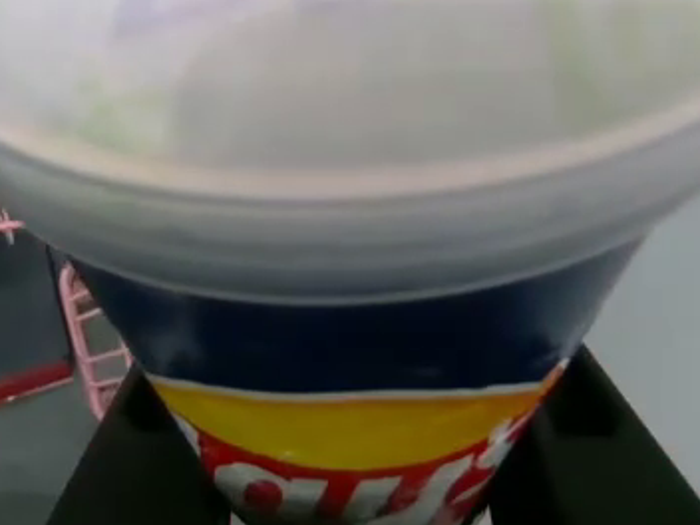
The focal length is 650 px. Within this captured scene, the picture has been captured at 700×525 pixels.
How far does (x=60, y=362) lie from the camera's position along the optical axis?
872 mm

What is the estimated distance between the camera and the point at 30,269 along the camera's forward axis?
0.908 metres

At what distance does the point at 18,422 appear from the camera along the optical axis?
93.4 centimetres

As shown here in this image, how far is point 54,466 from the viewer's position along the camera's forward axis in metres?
0.929

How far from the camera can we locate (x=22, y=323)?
0.878 metres

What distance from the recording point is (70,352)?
2.880 ft

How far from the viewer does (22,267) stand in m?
0.907
